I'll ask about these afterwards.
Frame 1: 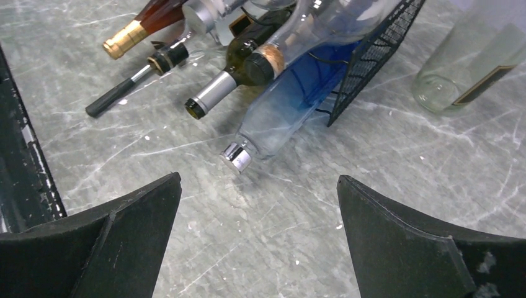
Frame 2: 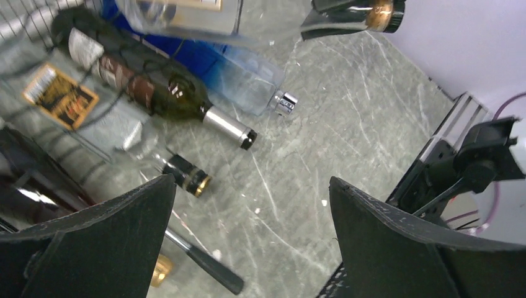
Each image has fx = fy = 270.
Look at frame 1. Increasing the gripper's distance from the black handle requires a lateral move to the right.
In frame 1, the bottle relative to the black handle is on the right.
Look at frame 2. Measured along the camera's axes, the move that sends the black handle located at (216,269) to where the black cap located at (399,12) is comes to 17.7 centimeters right, 26.4 centimeters up and 8.2 centimeters back.
